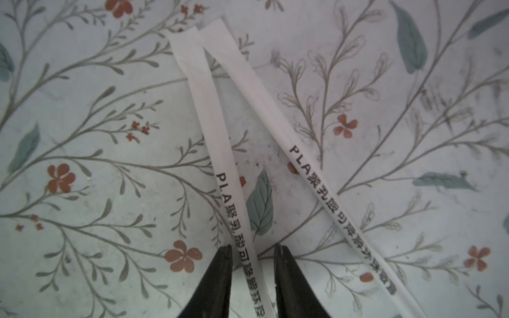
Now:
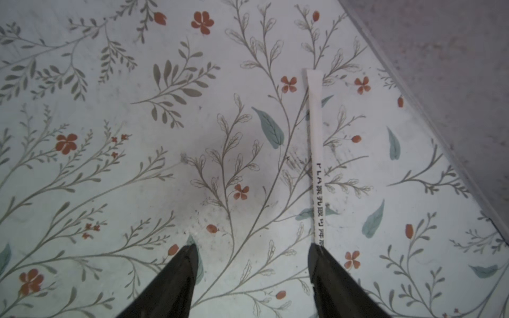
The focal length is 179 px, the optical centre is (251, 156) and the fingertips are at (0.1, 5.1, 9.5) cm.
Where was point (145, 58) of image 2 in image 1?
out of view
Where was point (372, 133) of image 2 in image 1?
out of view
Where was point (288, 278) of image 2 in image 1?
[381, 259]
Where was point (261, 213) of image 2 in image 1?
[366, 163]
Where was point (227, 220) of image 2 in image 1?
[318, 161]
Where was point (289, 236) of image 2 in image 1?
[398, 204]
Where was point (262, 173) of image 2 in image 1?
[381, 106]
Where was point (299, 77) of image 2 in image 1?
out of view
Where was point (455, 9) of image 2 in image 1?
out of view
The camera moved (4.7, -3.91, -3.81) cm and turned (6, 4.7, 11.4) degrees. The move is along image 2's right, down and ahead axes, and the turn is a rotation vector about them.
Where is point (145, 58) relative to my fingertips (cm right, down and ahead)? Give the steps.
In image 1: out of view, so can't triangulate
Depth ≈ 13.4 cm
Right of the camera ≈ -8.0 cm
Down from the camera ≈ -6.9 cm
Offset = (right, down, depth) − fingertips = (-8.0, -6.9, 13.4) − (0.1, 5.1, 9.5) = (-8.1, -12.0, 3.9) cm
Would the fingertips close on that exact spot? no
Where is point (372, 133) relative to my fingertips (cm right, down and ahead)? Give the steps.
In image 1: out of view, so can't triangulate
Depth ≈ 15.0 cm
Right of the camera = (x − centre x) × depth ÷ focal length = (372 − 251) × 15.0 ÷ 179 = 10.1 cm
Down from the camera = (y − centre y) × depth ÷ focal length = (133 − 156) × 15.0 ÷ 179 = -1.9 cm
Offset = (right, down, depth) − fingertips = (10.1, -1.9, 15.0) − (0.1, 5.1, 9.5) = (10.0, -7.0, 5.5) cm
Would the fingertips close on that exact spot? no
